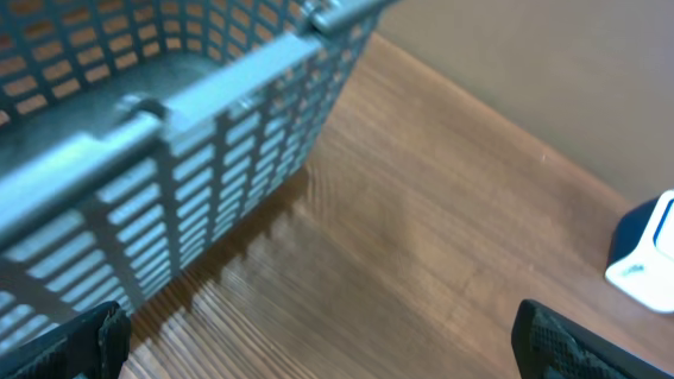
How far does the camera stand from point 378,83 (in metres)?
0.604

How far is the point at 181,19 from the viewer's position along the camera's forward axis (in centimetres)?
43.9

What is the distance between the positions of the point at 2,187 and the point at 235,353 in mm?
288

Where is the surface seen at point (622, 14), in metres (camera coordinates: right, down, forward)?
(0.358, -0.220, 0.492)

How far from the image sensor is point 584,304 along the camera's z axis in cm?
48.2

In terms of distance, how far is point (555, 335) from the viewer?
80 millimetres

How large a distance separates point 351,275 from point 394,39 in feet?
1.464

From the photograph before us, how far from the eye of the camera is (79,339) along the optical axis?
7.6 centimetres

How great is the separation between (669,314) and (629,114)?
270 millimetres

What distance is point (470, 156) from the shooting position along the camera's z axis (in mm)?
570

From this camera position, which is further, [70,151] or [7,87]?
[7,87]

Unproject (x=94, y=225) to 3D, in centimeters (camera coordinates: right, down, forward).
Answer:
(-10.5, 1.5, 16.3)

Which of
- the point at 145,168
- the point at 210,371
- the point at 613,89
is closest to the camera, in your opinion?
the point at 145,168

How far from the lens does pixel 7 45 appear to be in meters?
0.320

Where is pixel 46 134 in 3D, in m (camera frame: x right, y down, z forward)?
(-0.296, -0.056, 0.377)

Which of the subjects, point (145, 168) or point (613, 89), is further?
point (613, 89)

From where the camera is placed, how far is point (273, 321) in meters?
0.372

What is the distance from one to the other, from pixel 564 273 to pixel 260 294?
15.05 inches

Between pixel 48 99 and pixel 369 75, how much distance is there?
1.393 ft

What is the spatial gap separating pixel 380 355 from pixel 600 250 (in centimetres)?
36.4

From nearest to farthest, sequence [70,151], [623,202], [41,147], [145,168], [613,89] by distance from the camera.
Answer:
1. [70,151]
2. [145,168]
3. [41,147]
4. [613,89]
5. [623,202]

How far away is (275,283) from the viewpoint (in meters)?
0.393
